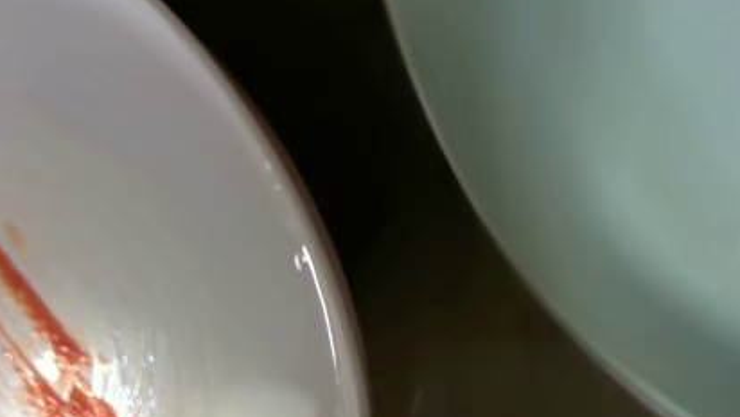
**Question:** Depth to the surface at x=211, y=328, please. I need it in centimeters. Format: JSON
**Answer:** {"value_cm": 11.8}

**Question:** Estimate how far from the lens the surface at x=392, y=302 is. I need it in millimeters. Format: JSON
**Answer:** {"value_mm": 110}

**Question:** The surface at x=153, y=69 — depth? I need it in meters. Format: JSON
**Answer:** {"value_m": 0.106}

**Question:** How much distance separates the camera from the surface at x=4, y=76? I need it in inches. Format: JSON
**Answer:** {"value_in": 4.6}

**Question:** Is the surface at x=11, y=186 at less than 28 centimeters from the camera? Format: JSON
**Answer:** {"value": true}

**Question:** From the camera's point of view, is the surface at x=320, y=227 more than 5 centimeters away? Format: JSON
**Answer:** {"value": true}

